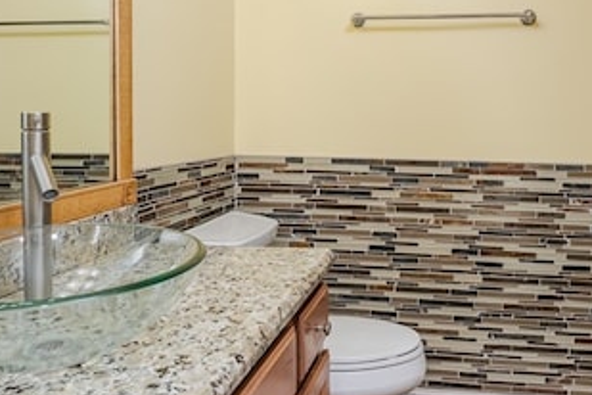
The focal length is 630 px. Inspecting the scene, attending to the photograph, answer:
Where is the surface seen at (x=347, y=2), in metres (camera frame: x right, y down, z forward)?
(0.19, -0.72, 2.26)

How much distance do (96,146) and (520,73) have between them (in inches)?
57.2

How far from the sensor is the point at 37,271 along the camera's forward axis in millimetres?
1093

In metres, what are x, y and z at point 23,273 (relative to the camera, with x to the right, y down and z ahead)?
(-0.46, 0.12, 1.11)

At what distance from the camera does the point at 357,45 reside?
2.27 metres

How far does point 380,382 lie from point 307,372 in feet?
2.03

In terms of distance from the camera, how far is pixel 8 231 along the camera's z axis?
45.0 inches

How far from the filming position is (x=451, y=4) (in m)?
2.18

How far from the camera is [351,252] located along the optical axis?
237 centimetres

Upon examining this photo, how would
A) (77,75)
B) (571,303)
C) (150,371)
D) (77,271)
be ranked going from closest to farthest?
(150,371) < (77,271) < (77,75) < (571,303)

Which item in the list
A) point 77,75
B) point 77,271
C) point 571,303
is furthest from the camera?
point 571,303

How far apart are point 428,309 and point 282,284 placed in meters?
1.26

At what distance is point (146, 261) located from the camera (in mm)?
1156

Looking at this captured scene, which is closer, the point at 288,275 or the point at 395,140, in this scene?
the point at 288,275

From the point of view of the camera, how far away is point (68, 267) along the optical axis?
122 cm

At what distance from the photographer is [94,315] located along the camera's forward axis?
2.60 feet

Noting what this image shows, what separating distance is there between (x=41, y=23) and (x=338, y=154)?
1252 mm

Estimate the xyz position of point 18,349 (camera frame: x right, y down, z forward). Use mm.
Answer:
(-322, 173, 778)

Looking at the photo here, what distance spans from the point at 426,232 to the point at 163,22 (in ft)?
3.86

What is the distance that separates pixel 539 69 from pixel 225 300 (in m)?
1.54

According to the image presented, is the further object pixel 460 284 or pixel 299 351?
pixel 460 284

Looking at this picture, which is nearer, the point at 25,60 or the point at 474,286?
the point at 25,60

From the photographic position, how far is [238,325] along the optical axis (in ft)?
3.25
